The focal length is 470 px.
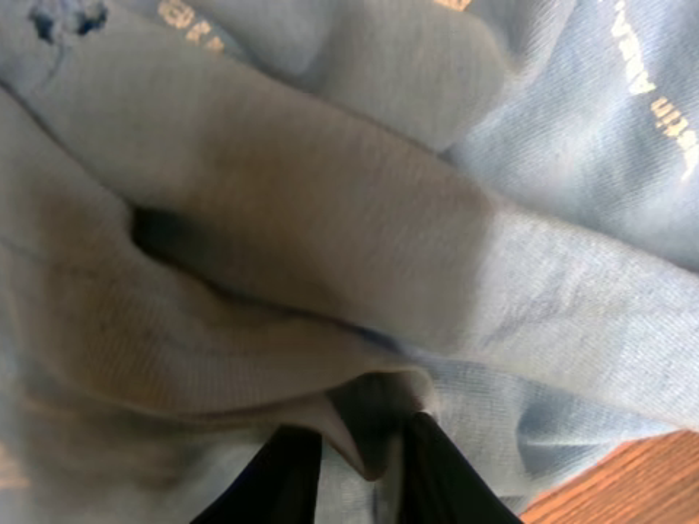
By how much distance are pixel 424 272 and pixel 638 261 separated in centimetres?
4.3

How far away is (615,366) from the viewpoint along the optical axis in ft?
0.294

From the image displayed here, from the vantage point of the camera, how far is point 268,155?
3.42 inches

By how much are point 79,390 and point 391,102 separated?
8.5 cm

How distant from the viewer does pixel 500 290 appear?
8.6 cm

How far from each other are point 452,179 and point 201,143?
0.046 meters

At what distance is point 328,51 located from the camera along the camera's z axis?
92mm

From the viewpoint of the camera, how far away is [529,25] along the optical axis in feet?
0.294

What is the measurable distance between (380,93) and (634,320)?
0.066m

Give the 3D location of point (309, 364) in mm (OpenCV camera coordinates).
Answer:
(-8, 20, 93)

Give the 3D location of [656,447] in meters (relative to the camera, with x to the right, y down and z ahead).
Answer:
(0.083, 0.050, 0.124)

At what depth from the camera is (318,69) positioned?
0.306 feet

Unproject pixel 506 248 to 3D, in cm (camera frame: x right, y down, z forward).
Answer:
(2.9, -0.3, 8.6)

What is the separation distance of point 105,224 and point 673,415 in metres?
0.118

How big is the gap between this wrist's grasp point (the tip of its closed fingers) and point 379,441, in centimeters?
0.6

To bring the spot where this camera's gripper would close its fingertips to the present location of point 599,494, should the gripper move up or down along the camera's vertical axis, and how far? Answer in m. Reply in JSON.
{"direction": "down", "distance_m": 0.030}

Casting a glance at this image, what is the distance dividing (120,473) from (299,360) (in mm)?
49

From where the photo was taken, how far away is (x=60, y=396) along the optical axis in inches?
3.90

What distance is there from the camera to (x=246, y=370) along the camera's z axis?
9.2cm

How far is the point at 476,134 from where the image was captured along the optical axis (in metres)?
0.100

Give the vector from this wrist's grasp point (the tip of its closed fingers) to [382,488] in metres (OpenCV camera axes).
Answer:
(0.005, 0.015, 0.006)

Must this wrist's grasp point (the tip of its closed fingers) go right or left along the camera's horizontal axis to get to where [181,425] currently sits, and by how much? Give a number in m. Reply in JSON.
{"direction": "left", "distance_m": 0.037}
